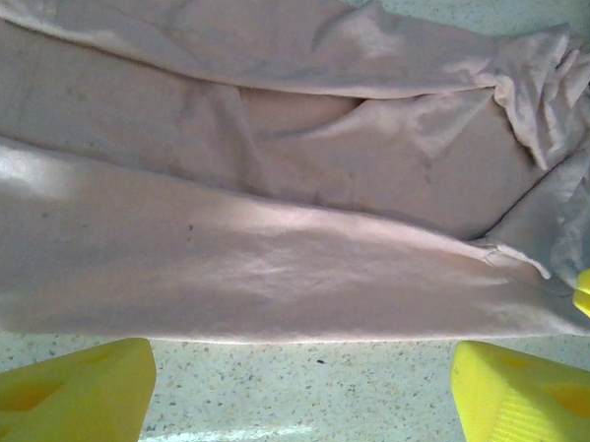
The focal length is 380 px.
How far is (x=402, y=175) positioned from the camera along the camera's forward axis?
13.20 inches

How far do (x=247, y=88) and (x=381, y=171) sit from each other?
13.0 cm

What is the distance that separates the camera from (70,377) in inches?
2.78

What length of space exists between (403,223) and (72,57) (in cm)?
26.7

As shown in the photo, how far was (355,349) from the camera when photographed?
0.30 m

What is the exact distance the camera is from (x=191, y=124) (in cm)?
25.4

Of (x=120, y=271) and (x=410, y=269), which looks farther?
(x=410, y=269)

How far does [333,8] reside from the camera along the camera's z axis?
31.3 cm

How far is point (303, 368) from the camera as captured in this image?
11.07 inches

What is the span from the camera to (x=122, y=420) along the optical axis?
8.0 cm

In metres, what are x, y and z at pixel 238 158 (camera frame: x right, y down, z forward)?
(-0.039, -0.043, 0.268)

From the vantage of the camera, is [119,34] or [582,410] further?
[119,34]

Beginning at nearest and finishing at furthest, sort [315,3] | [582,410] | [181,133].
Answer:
[582,410] < [181,133] < [315,3]

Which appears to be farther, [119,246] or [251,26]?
[251,26]

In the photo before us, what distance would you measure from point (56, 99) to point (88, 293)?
11.4 cm

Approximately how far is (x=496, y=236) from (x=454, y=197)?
0.07 metres

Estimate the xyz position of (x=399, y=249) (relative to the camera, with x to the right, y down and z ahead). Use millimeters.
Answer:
(89, 24, 328)

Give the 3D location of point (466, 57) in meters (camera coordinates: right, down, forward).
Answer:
(0.174, -0.166, 0.384)

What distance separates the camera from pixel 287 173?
0.28 m

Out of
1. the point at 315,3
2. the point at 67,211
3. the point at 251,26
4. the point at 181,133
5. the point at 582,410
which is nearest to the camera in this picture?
the point at 582,410

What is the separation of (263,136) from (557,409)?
0.24 metres

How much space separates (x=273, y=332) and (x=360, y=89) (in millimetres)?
205

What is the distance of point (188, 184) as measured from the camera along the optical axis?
25.0 centimetres
